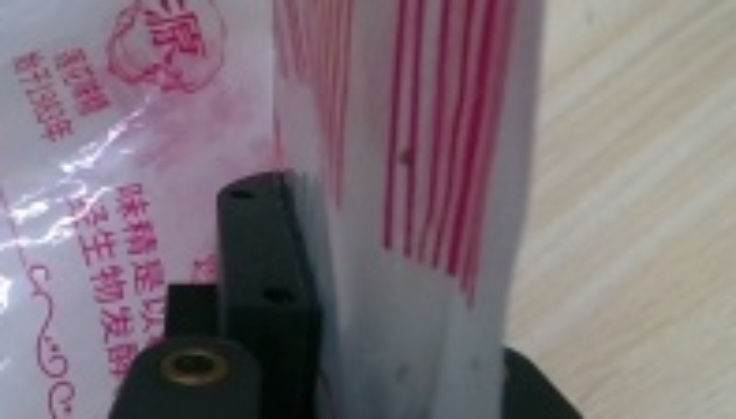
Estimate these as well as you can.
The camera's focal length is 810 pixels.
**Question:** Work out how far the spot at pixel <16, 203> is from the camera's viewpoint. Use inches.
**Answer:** Approximately 4.9 inches

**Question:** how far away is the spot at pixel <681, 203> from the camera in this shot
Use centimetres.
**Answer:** Approximately 15.1 centimetres

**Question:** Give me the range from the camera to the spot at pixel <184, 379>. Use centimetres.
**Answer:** Approximately 7.2 centimetres

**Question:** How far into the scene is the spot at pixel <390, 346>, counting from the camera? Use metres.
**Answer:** Approximately 0.069 metres

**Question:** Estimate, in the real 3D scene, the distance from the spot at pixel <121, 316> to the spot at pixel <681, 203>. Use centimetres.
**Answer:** Approximately 9.8 centimetres

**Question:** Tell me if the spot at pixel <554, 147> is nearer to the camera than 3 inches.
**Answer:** No

